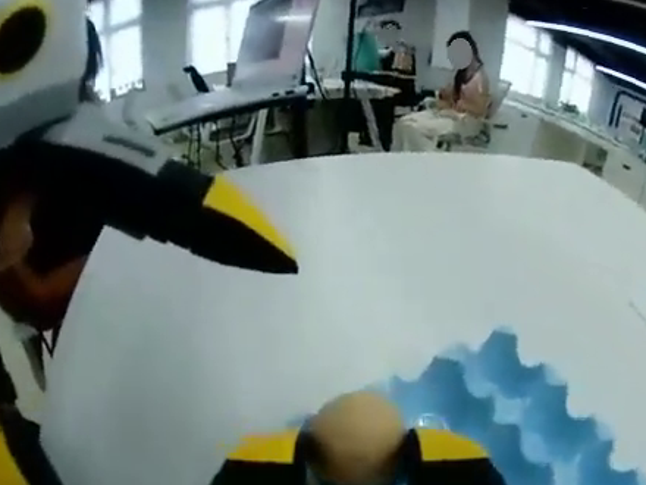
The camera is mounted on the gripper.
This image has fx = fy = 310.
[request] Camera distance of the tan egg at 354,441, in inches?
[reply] Its depth is about 3.6 inches.
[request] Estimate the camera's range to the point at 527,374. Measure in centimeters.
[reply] Its depth is about 14.0 centimeters.
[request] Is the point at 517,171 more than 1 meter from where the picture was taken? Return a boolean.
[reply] False
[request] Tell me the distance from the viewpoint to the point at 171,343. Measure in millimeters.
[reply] Approximately 195 millimeters.
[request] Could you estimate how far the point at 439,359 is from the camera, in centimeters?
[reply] 14.7 centimeters from the camera.
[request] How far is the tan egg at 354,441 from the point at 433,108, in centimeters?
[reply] The distance is about 233.3 centimeters.
